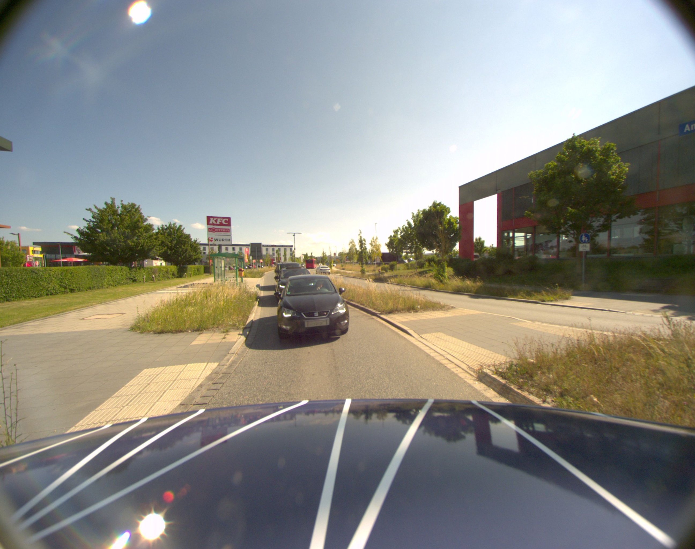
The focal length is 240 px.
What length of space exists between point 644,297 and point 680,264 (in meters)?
6.44

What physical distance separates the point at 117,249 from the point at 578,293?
29954mm

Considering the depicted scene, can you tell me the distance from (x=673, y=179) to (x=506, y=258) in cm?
1049

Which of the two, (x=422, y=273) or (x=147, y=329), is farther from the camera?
(x=422, y=273)

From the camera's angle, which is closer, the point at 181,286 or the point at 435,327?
the point at 435,327

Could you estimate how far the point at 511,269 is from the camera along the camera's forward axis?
1962 cm

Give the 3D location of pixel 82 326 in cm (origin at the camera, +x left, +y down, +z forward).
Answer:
(773, 144, 710)

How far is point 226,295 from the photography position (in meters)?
9.92

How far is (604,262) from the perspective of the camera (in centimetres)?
1825

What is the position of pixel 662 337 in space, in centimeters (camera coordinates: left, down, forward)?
(-548, 104, 426)

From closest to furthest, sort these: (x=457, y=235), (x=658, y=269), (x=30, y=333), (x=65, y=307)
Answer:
(x=30, y=333) → (x=65, y=307) → (x=658, y=269) → (x=457, y=235)

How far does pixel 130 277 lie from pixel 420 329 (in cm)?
2248

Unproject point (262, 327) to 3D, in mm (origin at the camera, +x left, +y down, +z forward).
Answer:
(2672, 1547, 7564)

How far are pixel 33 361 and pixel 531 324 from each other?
11324 mm

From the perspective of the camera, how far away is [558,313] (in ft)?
28.2

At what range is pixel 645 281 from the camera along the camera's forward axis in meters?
12.5

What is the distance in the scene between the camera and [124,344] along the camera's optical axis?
5.63 metres

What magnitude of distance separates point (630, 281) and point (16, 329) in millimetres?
24717

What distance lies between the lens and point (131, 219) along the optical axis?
19654 millimetres

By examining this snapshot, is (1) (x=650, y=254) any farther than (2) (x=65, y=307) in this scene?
Yes

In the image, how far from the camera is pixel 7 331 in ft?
20.9

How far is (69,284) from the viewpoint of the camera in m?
12.9

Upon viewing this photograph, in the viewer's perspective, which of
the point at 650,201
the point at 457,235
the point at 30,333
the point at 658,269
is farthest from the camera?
the point at 457,235
